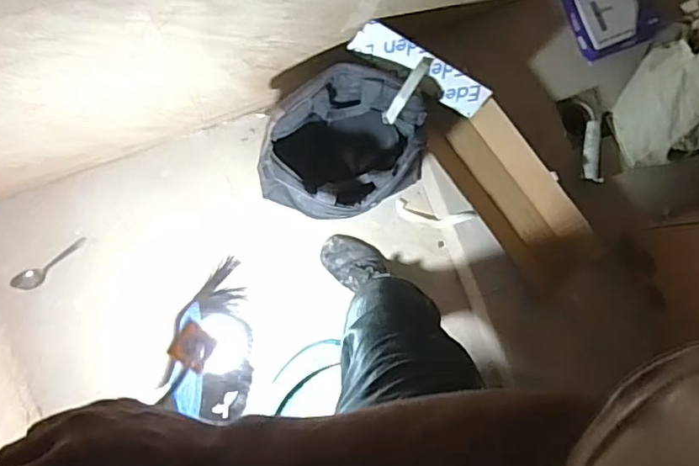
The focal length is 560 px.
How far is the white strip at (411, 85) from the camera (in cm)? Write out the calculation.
Endpoints: (430, 56), (384, 123)
Real size ≈ 15.9 cm
Size in the image = √((430 - 384)² + (123 - 56)²) = 81 px
Depth = focal length × real size / size in the image = 560 × 15.9 / 81 = 109.9 cm
